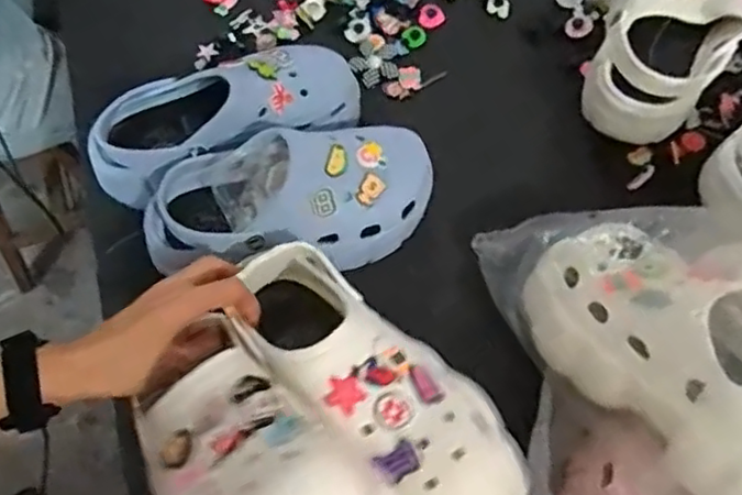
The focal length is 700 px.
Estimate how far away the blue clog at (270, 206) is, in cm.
60.9
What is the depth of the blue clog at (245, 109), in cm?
65.0
